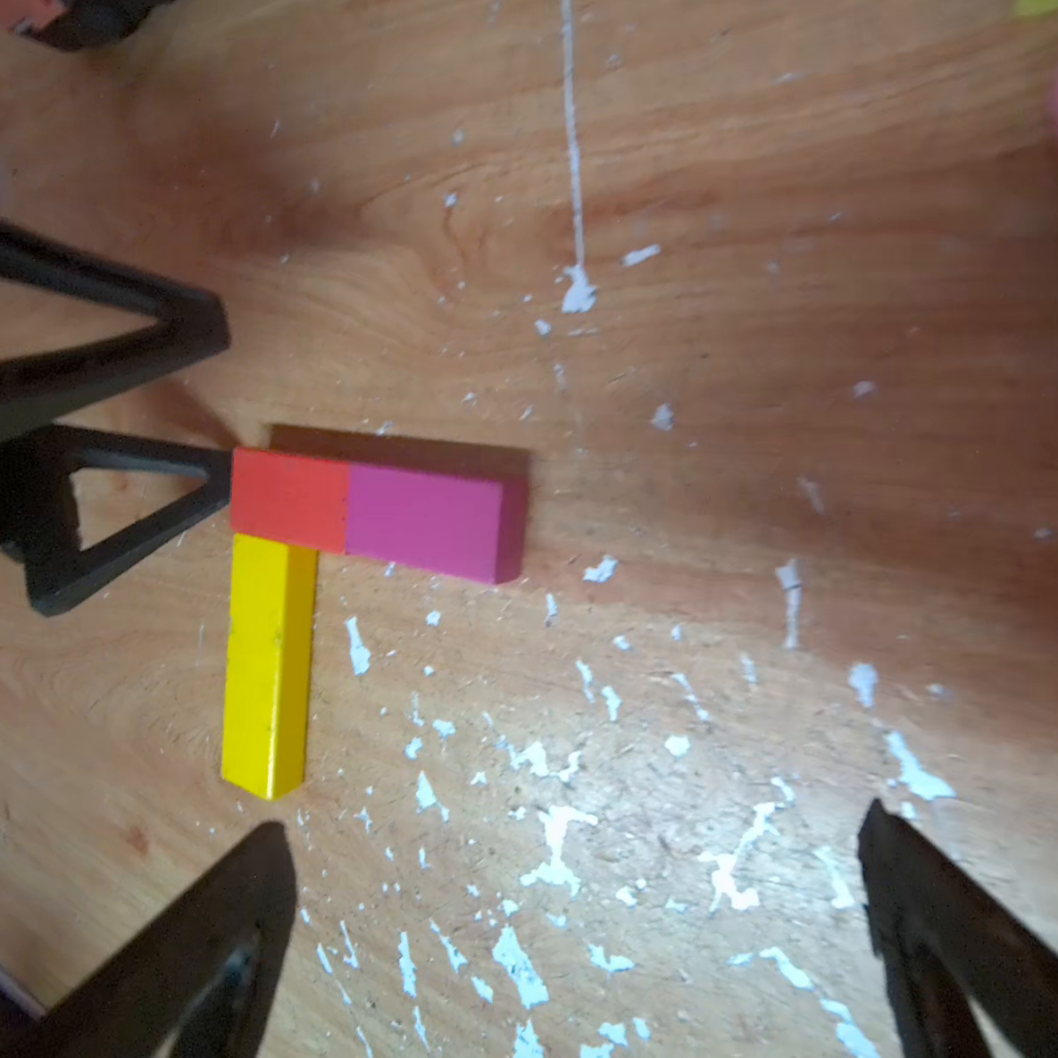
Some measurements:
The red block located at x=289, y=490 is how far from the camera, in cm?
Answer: 21.4 cm
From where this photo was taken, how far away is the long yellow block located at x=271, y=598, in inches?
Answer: 8.8 in
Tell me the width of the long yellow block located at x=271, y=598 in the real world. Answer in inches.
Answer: 1.3 in
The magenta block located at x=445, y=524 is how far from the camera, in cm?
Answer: 18.4 cm
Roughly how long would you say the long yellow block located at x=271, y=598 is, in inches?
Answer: 3.5 in
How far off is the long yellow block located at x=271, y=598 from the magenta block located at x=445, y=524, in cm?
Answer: 8.6 cm
